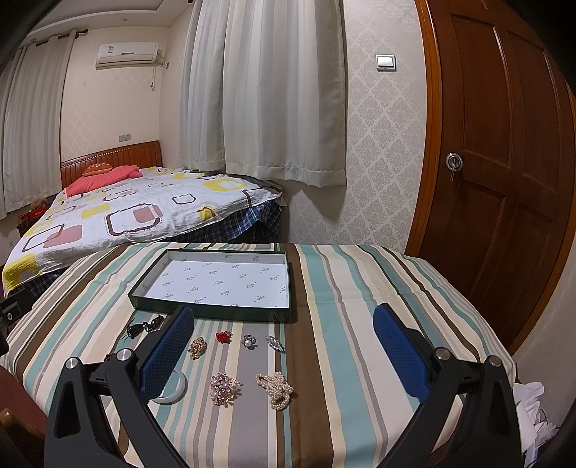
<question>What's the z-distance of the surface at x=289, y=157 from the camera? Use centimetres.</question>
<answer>107.4 centimetres.</answer>
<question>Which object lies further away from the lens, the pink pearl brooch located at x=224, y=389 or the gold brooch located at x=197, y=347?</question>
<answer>The gold brooch.</answer>
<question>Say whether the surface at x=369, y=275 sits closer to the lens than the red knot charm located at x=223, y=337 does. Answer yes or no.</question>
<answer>No.</answer>
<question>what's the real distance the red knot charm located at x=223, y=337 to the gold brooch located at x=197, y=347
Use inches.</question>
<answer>1.9 inches.</answer>
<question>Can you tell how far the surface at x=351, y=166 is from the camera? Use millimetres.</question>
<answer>910 millimetres.</answer>
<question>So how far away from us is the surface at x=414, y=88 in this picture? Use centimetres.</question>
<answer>57.9 centimetres.</answer>
